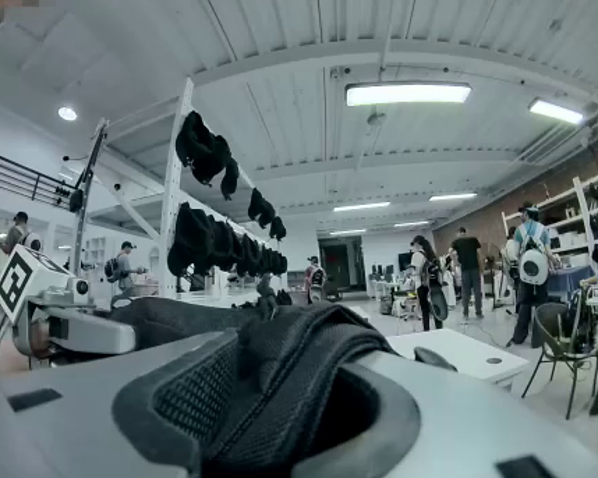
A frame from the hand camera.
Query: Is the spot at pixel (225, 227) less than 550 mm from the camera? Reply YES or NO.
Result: NO
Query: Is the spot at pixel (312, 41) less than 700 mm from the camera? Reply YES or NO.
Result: NO
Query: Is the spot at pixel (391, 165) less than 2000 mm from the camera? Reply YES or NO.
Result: NO
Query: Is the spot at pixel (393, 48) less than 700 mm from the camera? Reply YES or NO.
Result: NO
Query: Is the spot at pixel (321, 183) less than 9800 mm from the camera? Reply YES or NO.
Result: YES
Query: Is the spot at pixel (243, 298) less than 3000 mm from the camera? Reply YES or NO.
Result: YES
